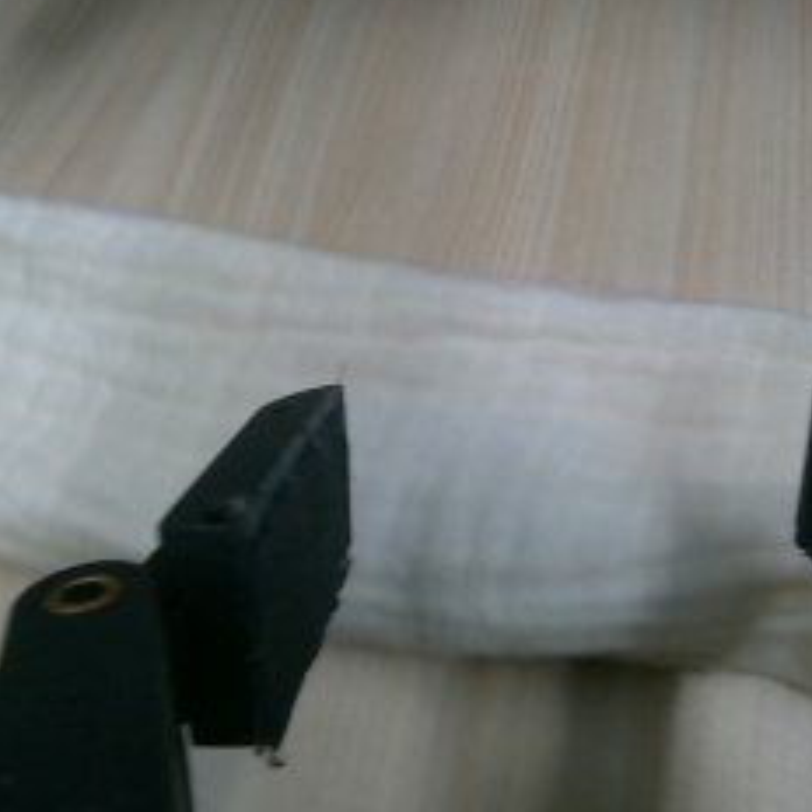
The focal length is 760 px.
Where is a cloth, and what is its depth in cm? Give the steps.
Pixel: (29, 348)
Endpoints: (428, 648), (486, 281)
Size in the image = sqrt((486 - 428)**2 + (648 - 281)**2) = 372 px
True size ~ 7.6 cm
Depth = focal length * true size / size in the image = 760 * 7.6 / 372 = 15.5 cm
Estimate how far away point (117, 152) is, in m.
0.18
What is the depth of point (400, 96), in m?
0.19
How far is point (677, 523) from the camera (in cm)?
14.2
